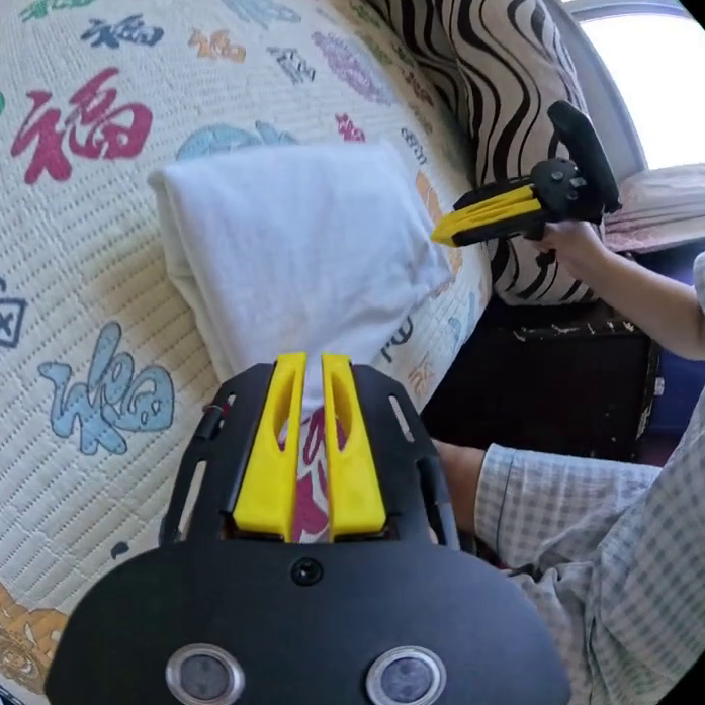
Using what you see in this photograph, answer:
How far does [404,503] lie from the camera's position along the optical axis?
0.07m

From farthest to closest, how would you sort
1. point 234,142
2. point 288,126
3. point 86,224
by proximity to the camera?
point 288,126 > point 234,142 > point 86,224

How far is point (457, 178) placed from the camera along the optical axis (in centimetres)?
52.2

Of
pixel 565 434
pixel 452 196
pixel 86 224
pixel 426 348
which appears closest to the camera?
pixel 86 224

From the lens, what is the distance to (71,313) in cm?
12.5

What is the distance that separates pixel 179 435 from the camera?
177 millimetres

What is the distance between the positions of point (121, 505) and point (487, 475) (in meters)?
0.46

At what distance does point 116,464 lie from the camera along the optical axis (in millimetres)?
144

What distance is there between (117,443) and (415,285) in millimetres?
336

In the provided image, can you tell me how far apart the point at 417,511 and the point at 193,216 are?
17.4 cm

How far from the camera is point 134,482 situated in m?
0.15

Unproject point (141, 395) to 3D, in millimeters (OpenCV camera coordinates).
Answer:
(-144, 31, 159)

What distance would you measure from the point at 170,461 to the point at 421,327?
30.8cm

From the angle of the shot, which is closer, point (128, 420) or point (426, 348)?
point (128, 420)

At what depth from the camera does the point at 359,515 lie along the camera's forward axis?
0.207 feet

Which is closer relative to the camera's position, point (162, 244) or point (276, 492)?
point (276, 492)

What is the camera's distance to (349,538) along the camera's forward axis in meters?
0.06

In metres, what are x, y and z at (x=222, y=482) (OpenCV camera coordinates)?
(-0.033, 0.035, 0.065)

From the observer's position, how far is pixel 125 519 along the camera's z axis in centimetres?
14.2

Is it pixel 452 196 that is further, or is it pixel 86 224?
pixel 452 196

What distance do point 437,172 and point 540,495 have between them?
55.4cm

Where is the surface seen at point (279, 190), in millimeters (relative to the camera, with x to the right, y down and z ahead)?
(-48, -112, 174)

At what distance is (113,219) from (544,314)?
0.79 m
